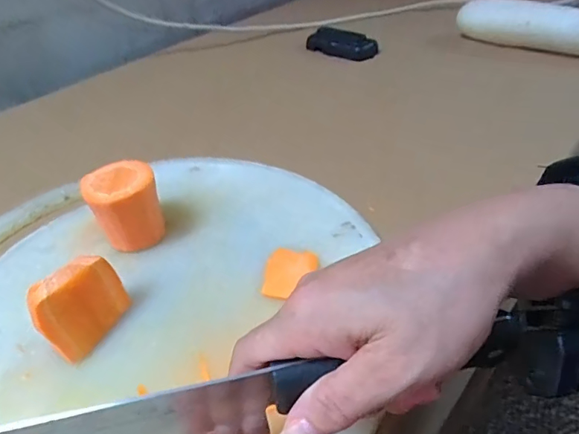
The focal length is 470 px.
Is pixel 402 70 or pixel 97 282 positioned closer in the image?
pixel 97 282

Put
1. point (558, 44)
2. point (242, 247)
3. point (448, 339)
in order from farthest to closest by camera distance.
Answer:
point (558, 44), point (242, 247), point (448, 339)

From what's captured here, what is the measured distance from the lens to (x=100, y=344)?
291mm

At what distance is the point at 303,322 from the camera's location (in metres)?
0.17

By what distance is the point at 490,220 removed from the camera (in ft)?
0.60

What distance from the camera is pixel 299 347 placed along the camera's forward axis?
179 mm

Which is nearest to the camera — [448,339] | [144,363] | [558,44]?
[448,339]

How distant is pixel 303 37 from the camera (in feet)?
2.39

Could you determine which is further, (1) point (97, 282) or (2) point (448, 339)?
(1) point (97, 282)

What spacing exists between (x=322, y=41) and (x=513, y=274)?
59.7cm

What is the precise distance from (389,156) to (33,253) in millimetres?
606

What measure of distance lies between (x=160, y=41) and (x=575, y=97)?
0.64m

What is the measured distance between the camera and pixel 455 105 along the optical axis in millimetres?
704

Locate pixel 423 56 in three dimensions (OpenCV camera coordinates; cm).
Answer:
(19.7, -23.5, 68.7)

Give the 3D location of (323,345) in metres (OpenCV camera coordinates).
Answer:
(0.013, 0.048, 0.176)

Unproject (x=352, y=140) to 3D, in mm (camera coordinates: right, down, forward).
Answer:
(109, -134, 812)

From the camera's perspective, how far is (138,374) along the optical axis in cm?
27.8

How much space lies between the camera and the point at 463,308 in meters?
0.16

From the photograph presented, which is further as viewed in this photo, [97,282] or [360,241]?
[360,241]

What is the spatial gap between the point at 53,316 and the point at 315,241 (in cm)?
18.4

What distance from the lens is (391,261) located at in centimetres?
17.9

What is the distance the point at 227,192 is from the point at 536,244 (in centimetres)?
28.0
